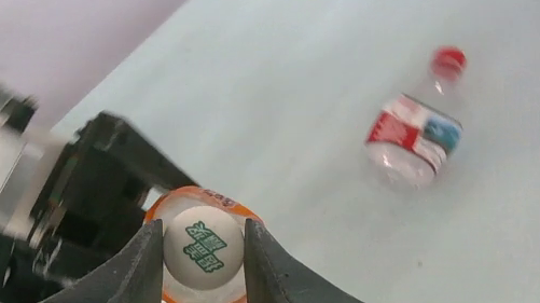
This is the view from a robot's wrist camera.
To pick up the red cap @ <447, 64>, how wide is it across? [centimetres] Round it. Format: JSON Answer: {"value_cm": 3}
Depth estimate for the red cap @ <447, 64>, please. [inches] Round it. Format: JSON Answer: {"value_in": 18}
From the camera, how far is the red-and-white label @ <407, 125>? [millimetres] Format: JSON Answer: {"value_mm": 400}
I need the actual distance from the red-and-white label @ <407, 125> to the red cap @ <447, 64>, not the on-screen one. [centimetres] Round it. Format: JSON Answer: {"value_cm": 11}
